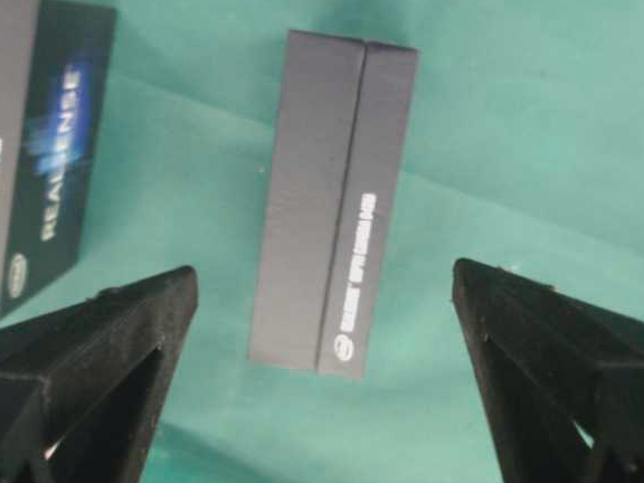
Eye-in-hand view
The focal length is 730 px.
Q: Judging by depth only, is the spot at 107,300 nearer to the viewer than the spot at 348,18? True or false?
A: true
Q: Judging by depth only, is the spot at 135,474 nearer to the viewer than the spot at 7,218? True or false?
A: true
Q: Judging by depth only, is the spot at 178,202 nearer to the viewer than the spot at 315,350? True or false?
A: false
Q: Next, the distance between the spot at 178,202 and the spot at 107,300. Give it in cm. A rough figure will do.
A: 27 centimetres
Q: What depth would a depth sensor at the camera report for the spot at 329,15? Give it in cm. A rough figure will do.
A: 36 centimetres
